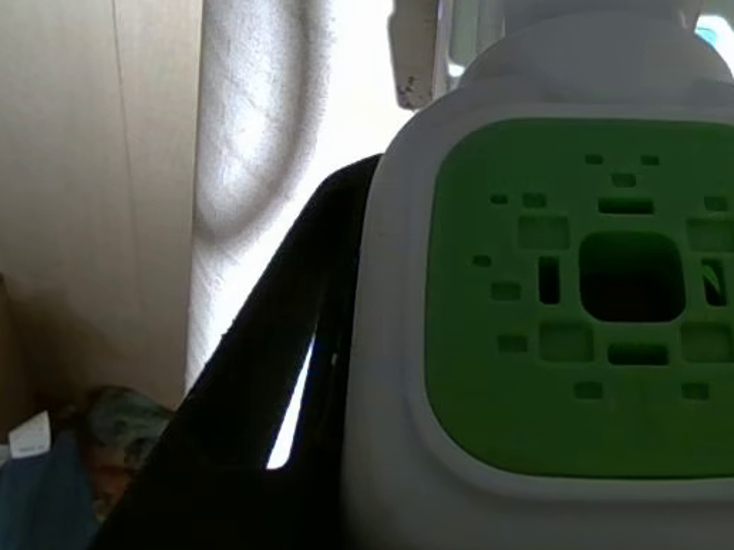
point x=380, y=424 depth: 0.08 meters.
point x=61, y=368 depth: 1.86 meters.
point x=7, y=466 depth: 1.43 meters.
point x=380, y=539 depth: 0.08 meters.
